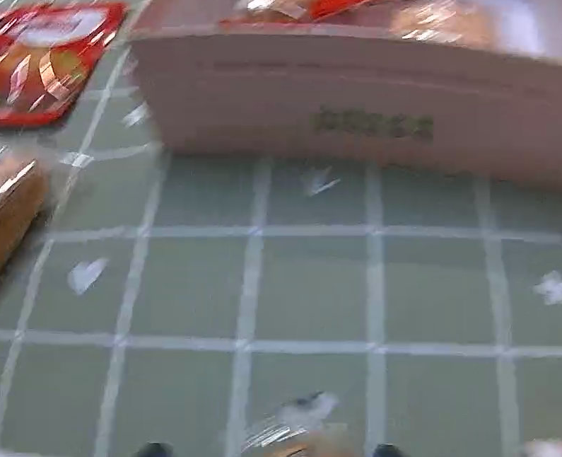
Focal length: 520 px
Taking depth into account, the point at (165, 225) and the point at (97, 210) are 0.036 metres apart.
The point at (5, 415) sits 0.176 metres from the camera.
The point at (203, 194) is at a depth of 0.228 metres.
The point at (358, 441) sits 0.160 metres from the camera.
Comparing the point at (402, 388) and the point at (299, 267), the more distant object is the point at (299, 267).
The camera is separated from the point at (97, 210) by 0.231 metres.
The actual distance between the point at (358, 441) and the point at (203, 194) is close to 0.123 metres.
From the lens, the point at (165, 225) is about 0.221 metres away.
